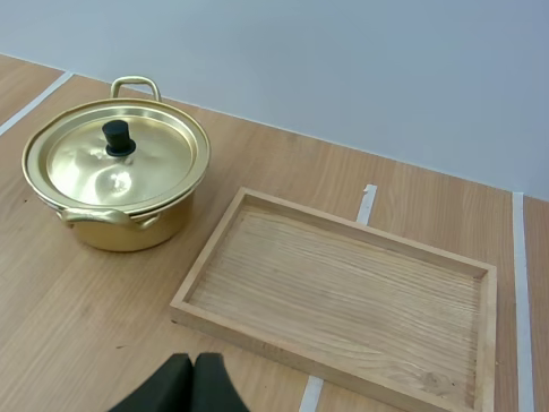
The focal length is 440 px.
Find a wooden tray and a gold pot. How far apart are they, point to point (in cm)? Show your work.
Wooden tray: at (386, 316), depth ≈ 38.6 cm
Gold pot: at (118, 163), depth ≈ 39.3 cm
Offset in the image plane ≈ 27.5 cm
Depth offset = 39.3 - 38.6 = 0.7 cm
Straight-line distance = sqrt(offset in the image plane^2 + depth offset^2) = sqrt(27.5^2 + 0.7^2) = 27.5 cm
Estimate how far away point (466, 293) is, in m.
0.406
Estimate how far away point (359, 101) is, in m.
0.501
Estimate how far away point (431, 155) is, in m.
0.519
